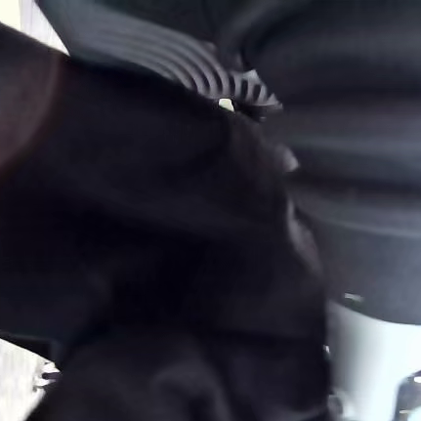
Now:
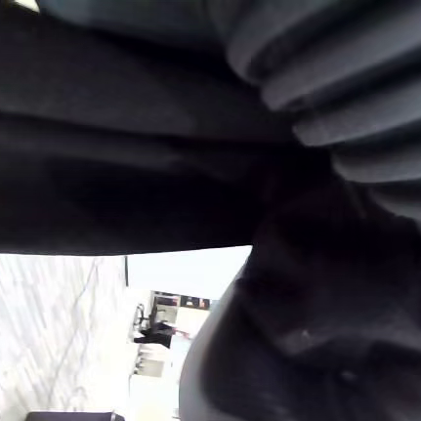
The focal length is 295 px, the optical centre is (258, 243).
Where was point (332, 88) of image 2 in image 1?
on the gripper
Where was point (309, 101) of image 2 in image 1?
on the gripper
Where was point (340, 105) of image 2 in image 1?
on the gripper
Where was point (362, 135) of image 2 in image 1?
on the gripper
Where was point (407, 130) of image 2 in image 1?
on the gripper
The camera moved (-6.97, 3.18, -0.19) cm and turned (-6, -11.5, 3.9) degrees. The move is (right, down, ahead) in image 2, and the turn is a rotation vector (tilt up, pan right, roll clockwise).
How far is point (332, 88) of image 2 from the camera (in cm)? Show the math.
Same point in image 1: it moves with the camera, so can't triangulate
Depth by eye ~ 6.2 cm
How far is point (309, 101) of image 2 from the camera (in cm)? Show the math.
Same point in image 1: it moves with the camera, so can't triangulate
Depth by eye ~ 6.7 cm
